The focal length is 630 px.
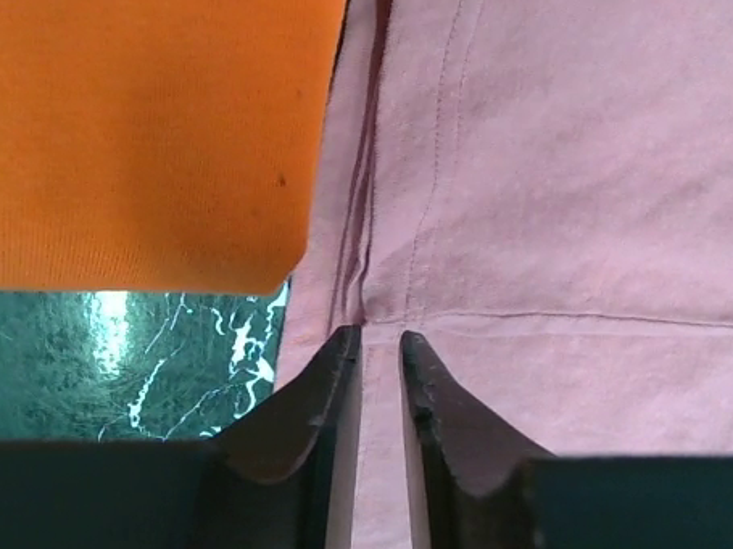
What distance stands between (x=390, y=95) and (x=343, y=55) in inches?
0.64

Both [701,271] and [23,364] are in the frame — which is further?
[701,271]

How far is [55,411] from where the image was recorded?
195 mm

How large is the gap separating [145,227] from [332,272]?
0.320 ft

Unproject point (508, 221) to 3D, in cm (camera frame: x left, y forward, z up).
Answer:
(-4.4, 19.1, 1.6)

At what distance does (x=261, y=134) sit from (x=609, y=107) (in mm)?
124

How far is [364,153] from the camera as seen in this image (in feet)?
0.576

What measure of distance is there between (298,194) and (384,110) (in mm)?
76

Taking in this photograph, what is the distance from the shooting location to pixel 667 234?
20.5cm

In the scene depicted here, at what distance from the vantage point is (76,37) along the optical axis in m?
0.084

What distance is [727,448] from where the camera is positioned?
26.2cm

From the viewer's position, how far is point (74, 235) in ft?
0.312

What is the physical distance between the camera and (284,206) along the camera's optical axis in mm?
102

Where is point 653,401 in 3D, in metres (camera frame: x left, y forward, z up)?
(-0.112, 0.241, -0.050)

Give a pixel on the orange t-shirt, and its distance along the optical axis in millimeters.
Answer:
(82, 65), 85 millimeters

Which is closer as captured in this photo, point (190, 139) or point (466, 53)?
point (190, 139)

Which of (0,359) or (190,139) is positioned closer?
(190,139)

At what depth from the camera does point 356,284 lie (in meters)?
0.192
